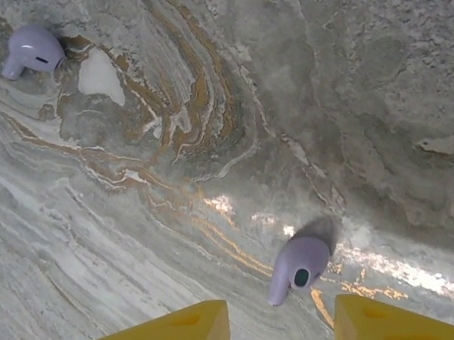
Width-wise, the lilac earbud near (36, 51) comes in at 1.8 centimetres.
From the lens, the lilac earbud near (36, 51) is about 13.0 centimetres away.
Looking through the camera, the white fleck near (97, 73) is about 13.5 centimetres away.
